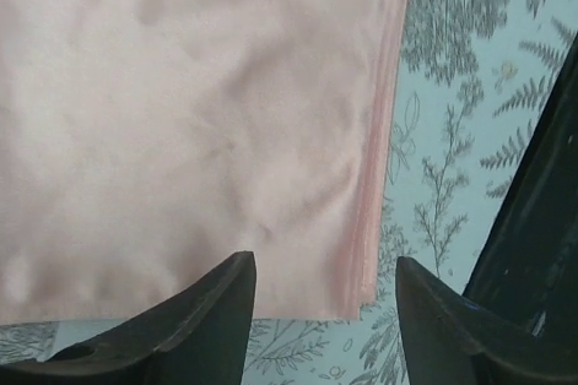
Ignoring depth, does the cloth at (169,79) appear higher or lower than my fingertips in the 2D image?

higher

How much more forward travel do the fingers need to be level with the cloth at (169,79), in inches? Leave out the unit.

3.7

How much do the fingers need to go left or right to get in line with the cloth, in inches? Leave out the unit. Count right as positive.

-2.6

